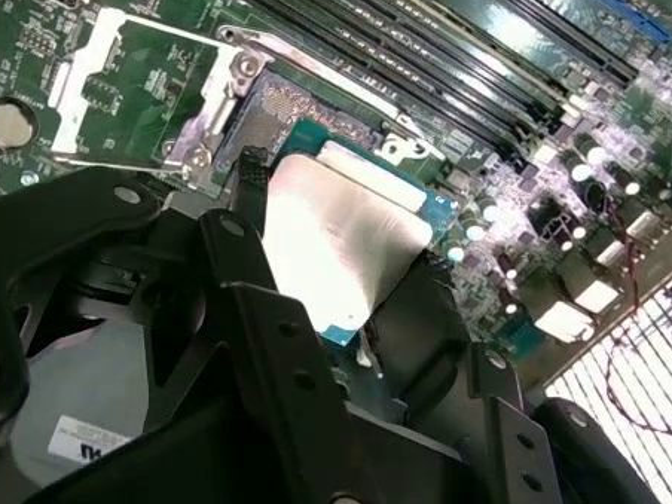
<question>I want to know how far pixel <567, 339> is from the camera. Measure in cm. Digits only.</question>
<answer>29.1</answer>
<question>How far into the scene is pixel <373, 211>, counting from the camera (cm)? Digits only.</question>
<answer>14.6</answer>
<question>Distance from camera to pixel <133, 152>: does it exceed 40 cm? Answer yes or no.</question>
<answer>no</answer>
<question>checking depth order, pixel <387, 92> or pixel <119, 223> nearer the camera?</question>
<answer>pixel <119, 223></answer>
